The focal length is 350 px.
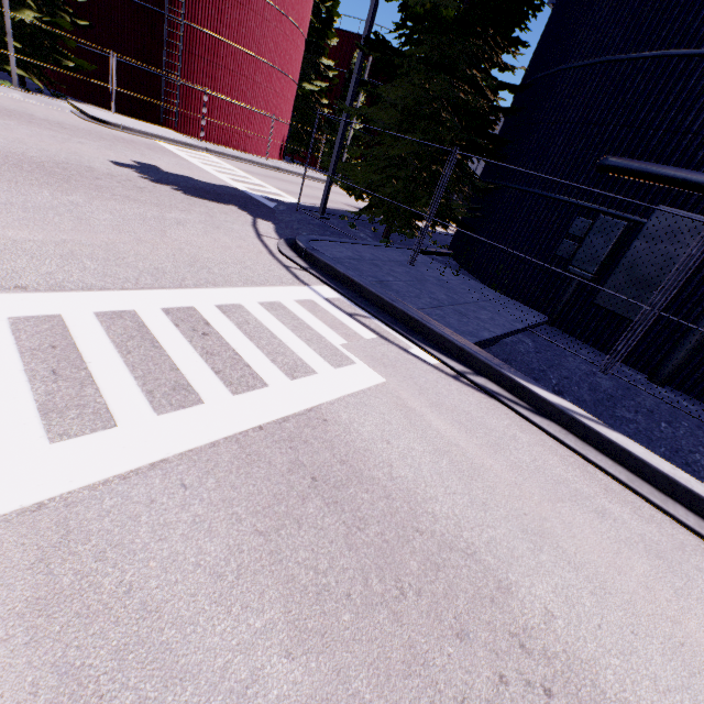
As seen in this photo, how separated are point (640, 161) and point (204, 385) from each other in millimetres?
9818

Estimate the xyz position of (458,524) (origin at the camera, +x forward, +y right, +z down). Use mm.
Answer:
(2971, 896, 1453)

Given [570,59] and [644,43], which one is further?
[570,59]

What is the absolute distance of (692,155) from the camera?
7.23 m

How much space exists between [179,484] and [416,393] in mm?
2959

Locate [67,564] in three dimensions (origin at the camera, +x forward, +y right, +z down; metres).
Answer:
(1.92, -1.55, 1.16)

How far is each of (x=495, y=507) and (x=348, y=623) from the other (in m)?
1.80

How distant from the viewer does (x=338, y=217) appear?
14281 mm

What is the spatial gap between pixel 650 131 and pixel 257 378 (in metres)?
10.00

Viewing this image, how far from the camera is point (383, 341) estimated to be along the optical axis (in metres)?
5.65

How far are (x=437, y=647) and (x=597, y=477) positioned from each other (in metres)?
3.19

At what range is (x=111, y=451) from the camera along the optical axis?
2570mm

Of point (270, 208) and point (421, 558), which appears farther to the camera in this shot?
point (270, 208)

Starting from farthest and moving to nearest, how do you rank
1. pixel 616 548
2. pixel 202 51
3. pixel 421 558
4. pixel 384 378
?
pixel 202 51 > pixel 384 378 > pixel 616 548 > pixel 421 558

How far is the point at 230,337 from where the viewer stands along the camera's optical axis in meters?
4.38

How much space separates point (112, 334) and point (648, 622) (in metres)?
5.42

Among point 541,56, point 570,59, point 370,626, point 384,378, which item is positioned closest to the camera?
point 370,626

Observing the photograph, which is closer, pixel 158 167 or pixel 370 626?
pixel 370 626

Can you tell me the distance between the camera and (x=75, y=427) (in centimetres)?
265

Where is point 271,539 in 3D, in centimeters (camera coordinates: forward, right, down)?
(238, -55, 127)

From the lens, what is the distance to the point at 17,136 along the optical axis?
9.84 meters

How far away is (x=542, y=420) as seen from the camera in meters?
4.85

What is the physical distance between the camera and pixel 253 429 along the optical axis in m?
3.18
